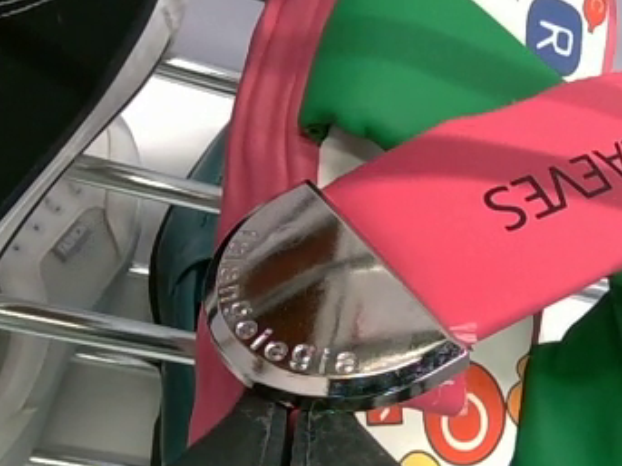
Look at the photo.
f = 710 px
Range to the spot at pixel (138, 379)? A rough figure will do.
39 cm or so.
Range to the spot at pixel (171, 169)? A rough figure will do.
46 cm or so.
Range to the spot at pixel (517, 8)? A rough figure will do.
19 cm or so.
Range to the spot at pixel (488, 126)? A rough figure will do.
14 cm or so.
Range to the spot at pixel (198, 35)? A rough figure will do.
51 cm or so.
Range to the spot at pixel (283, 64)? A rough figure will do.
16 cm or so.
